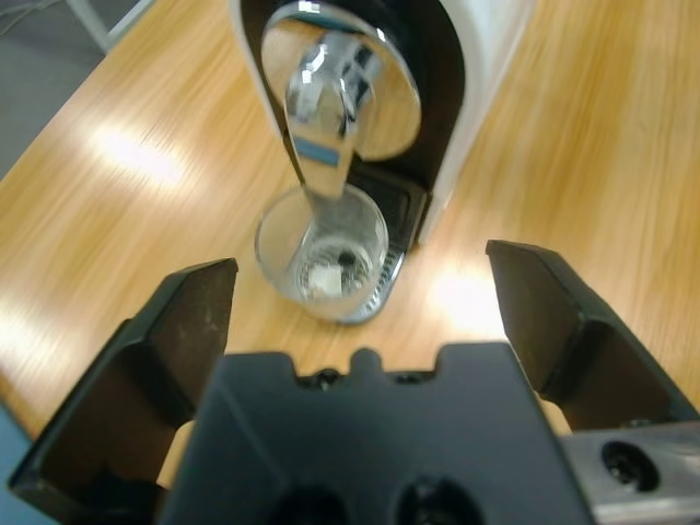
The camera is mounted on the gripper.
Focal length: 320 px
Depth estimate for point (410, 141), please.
0.13 meters

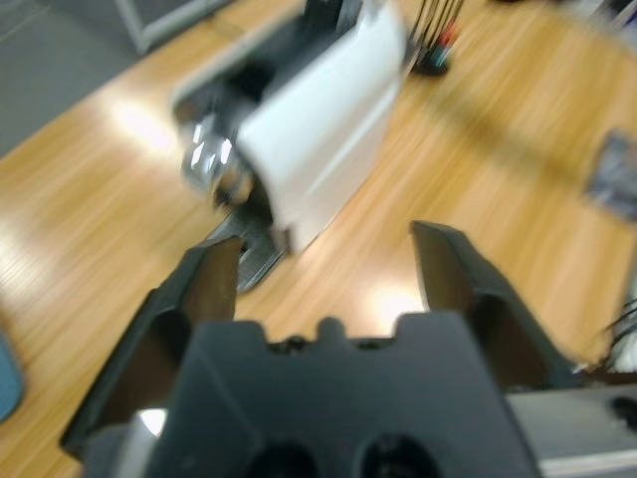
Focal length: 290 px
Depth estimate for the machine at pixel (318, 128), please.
0.23 meters

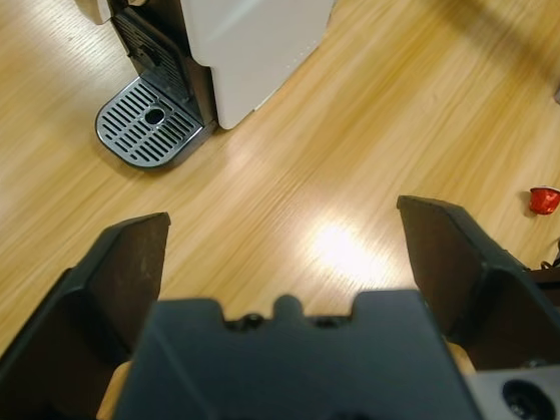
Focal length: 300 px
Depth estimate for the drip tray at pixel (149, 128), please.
0.29 meters

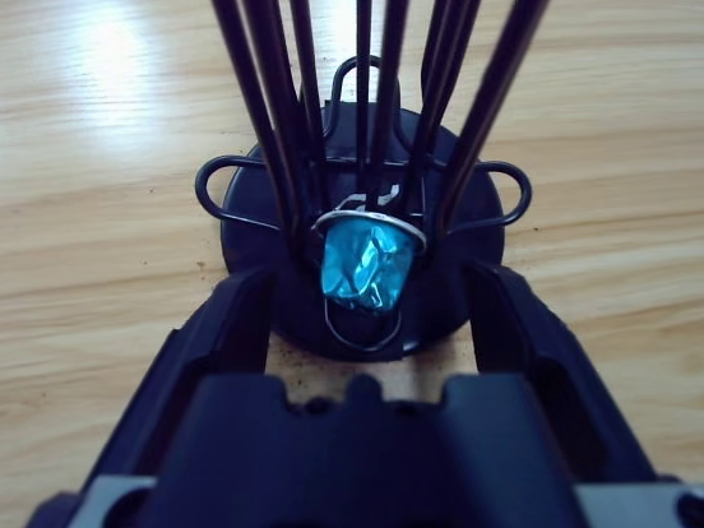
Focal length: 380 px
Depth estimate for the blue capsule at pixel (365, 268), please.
0.11 meters

